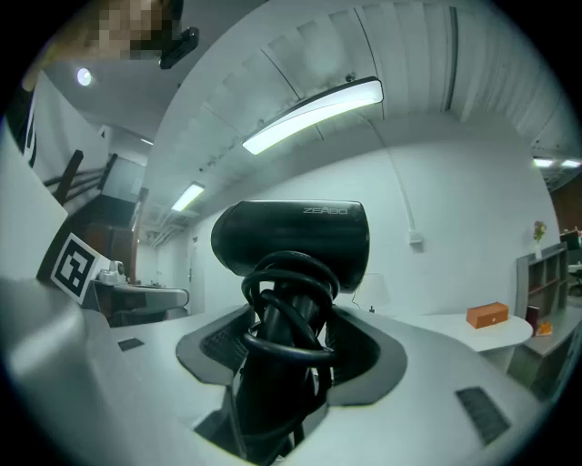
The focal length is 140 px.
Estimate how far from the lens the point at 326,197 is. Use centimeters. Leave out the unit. 124.4
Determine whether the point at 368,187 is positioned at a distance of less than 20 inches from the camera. No.
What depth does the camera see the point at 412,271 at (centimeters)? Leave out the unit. 78.6
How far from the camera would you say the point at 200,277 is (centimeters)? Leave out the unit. 218.9
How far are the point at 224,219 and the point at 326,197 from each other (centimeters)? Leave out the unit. 125.0
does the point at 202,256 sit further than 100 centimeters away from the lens Yes.
